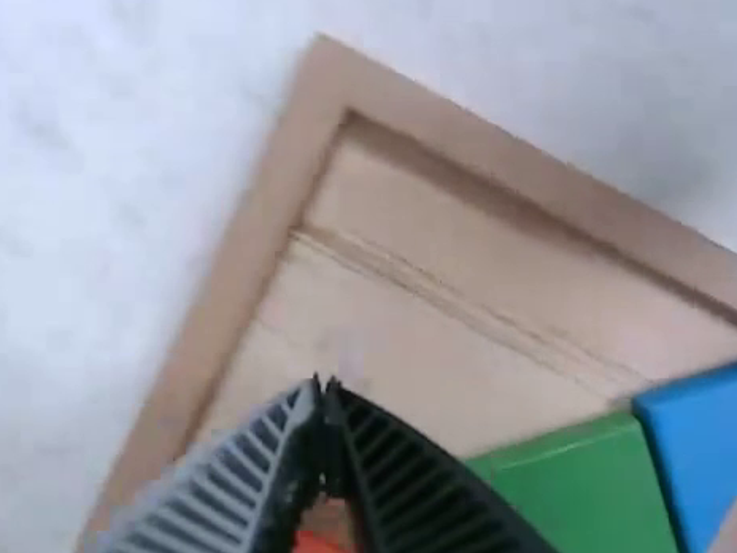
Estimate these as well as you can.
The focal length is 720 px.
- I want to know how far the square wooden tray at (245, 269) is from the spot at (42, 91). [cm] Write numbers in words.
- five centimetres
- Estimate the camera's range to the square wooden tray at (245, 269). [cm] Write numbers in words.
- fourteen centimetres
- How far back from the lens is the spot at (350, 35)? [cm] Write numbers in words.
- fourteen centimetres
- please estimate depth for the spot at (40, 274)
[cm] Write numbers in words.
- fifteen centimetres
